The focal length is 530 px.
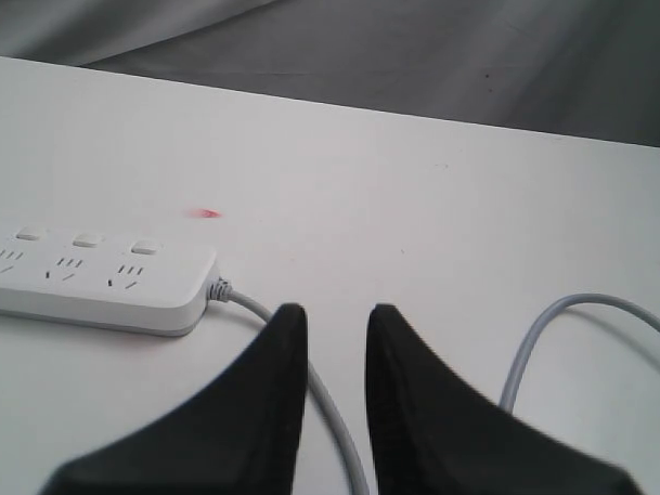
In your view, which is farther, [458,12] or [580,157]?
[458,12]

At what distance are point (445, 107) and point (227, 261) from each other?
3.065 ft

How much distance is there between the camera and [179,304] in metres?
0.340

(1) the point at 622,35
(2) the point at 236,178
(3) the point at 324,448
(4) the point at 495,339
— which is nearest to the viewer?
(3) the point at 324,448

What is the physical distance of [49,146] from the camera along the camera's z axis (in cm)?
55.7

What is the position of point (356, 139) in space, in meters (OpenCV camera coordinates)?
(0.030, -0.126, 0.617)

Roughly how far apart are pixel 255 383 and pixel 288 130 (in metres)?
0.567

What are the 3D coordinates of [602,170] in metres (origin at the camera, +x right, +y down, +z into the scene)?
(0.298, -0.085, 0.587)

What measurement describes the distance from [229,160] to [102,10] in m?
0.871

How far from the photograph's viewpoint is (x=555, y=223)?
1.624 ft

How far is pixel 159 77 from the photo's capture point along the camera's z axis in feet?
4.208

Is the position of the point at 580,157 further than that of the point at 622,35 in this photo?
No

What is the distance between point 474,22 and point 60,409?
1077 millimetres

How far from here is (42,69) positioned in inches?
29.02

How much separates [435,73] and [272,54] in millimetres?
371

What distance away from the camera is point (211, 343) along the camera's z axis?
1.161 ft

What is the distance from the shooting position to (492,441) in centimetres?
6.6

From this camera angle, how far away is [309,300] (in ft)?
1.289

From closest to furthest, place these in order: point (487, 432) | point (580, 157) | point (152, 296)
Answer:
1. point (487, 432)
2. point (152, 296)
3. point (580, 157)

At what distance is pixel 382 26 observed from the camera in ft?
3.725

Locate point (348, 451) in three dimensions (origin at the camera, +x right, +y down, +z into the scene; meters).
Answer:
(0.010, 0.110, 0.298)

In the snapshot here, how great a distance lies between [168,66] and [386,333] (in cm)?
130.6
